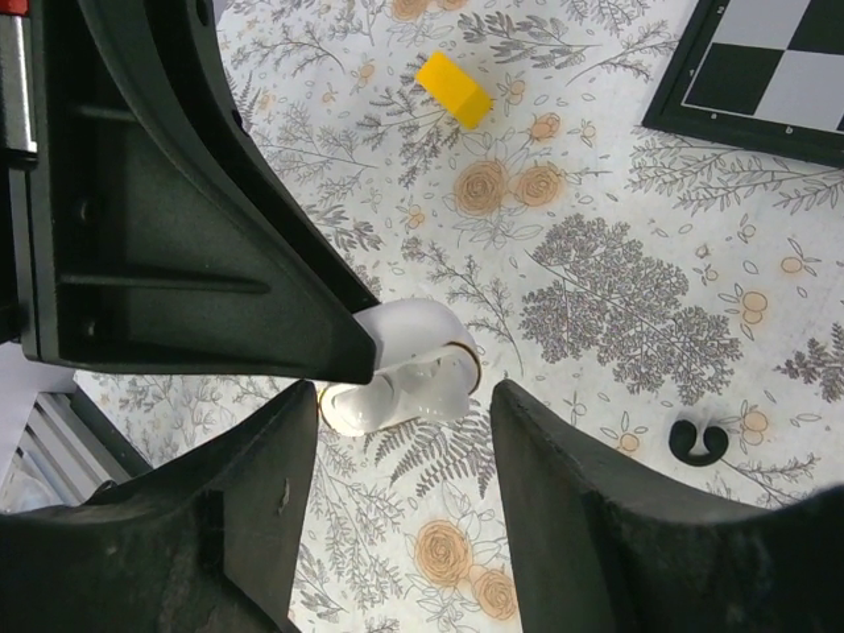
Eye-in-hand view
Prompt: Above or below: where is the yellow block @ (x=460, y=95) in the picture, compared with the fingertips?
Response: Above

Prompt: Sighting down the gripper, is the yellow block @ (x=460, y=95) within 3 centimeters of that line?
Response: No

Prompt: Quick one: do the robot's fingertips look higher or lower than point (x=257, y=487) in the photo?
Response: Higher

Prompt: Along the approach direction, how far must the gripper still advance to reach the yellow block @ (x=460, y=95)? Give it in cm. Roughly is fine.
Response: 27 centimeters

